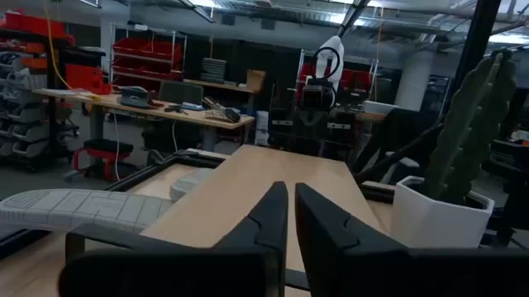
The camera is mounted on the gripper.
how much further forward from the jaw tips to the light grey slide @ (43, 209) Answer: Around 19.8 cm to go.
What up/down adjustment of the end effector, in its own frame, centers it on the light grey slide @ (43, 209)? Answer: Move 13.3 cm down.
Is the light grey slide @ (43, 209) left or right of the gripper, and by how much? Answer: 30.0 cm to the left or so.
